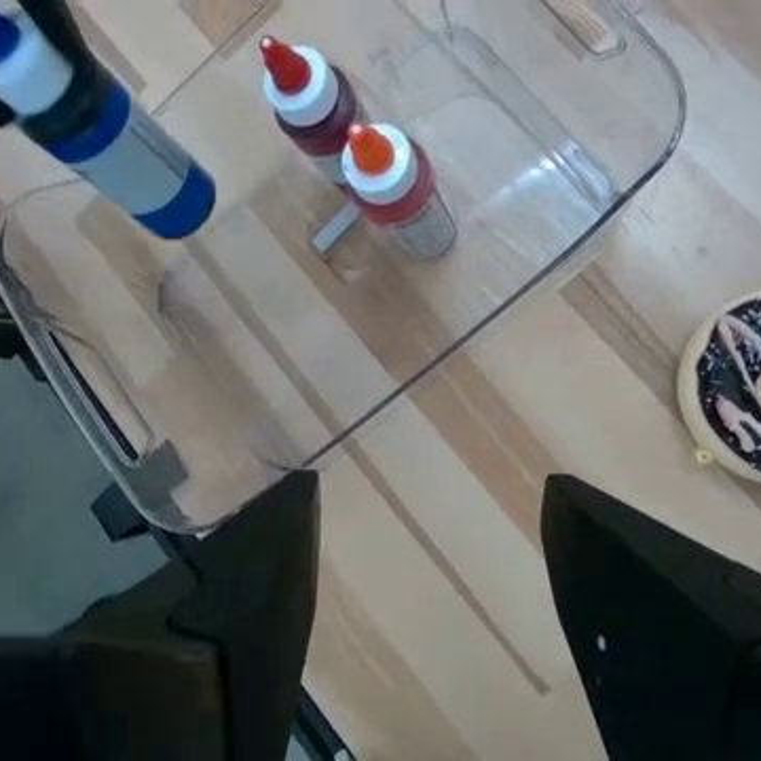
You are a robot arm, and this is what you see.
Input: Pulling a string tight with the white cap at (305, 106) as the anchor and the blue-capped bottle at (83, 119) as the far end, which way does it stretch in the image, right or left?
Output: left
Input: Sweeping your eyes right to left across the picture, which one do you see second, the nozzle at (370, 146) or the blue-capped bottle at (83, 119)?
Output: the blue-capped bottle
